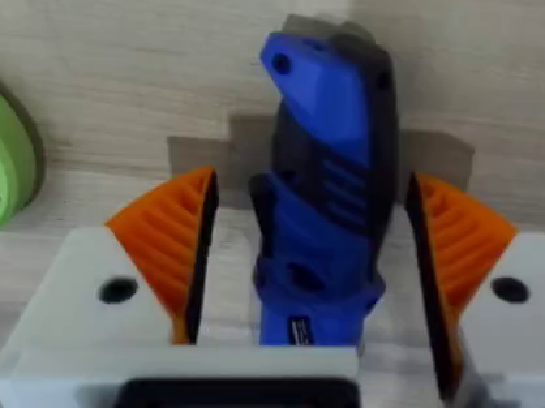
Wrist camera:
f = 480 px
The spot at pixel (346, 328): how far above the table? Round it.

~5 centimeters.

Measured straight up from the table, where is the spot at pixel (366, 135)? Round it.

~5 centimeters.

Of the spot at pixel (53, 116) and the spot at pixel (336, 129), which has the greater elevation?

The spot at pixel (336, 129).

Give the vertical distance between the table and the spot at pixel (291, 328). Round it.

~5 centimeters.

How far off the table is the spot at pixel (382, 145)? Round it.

~5 centimeters.

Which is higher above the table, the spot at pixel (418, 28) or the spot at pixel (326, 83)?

The spot at pixel (326, 83).

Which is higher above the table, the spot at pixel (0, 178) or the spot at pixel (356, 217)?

The spot at pixel (356, 217).

